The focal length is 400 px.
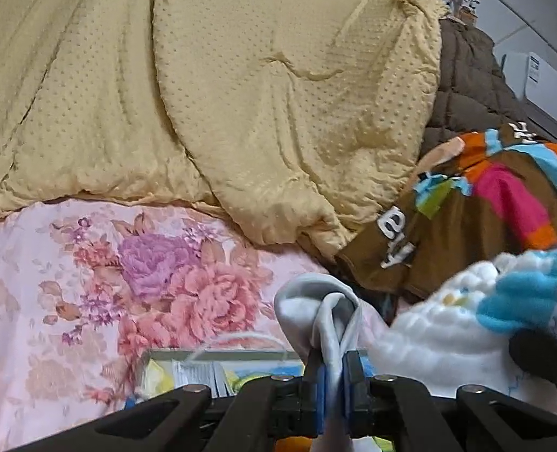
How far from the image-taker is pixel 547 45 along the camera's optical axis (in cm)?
160.0

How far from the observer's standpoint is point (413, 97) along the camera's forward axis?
2.506 feet

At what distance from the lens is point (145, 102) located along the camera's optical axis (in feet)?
2.511

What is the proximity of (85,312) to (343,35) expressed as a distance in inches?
34.76

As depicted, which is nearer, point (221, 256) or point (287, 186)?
point (221, 256)

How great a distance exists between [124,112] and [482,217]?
67.3cm

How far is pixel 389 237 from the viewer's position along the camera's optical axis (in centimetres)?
66.9

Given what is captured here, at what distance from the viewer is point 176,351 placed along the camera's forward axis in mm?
459

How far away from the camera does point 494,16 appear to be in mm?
1429

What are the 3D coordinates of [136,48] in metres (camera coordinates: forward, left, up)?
(0.785, 0.320, 0.391)

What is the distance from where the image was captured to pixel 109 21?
0.743m

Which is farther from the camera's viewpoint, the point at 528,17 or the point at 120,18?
the point at 528,17

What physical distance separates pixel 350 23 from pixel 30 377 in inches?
40.72

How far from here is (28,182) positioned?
56.5 centimetres

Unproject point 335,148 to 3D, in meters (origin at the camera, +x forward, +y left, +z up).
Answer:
(0.853, -0.121, 0.167)

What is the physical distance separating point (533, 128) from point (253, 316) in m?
0.764

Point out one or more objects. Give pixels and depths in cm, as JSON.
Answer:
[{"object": "large mustard-yellow quilt", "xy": [200, 71], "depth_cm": 84.7}, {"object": "white air conditioner", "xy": [552, 95], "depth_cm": 142.2}, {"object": "pink floral bedspread", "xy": [59, 281], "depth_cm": 47.3}]

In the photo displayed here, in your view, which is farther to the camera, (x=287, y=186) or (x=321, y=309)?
(x=287, y=186)
